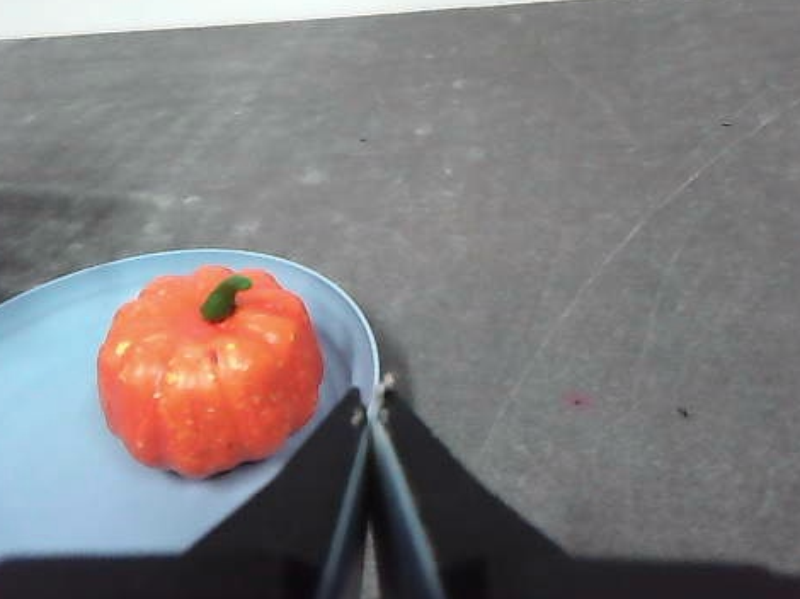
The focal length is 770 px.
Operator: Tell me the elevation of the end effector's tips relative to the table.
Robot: approximately 4.9 in
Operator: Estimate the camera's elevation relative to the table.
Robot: approximately 8.7 in
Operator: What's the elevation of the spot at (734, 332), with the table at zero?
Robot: approximately 0.0 in
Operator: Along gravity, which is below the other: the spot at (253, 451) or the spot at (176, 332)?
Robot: the spot at (253, 451)
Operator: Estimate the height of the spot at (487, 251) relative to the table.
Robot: approximately 0.0 in
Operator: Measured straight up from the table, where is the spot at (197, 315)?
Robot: approximately 2.2 in
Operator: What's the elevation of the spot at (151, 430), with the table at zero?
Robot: approximately 1.5 in
